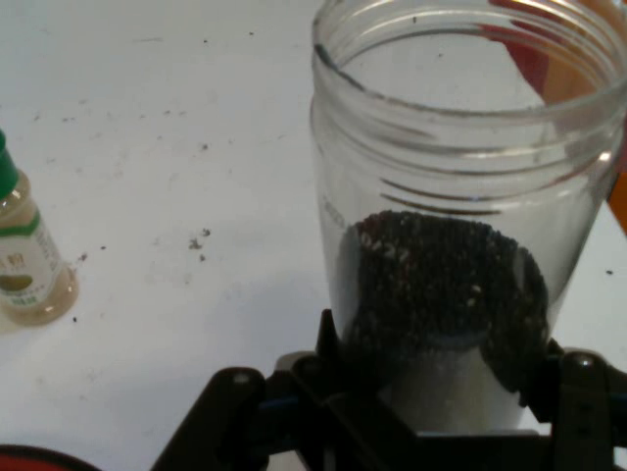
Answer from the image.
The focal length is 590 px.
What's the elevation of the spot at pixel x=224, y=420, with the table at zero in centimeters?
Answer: Its height is 13.4 cm.
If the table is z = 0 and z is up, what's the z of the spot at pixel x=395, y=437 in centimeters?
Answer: It's 14.4 cm up.
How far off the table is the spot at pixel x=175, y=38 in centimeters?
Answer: It's 0.0 cm up.
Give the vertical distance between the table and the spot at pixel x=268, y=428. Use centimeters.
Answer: It's 11.8 cm up.
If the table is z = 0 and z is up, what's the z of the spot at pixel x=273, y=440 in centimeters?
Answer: Its height is 11.5 cm.
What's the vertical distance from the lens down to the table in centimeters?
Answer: It's 24.0 cm up.
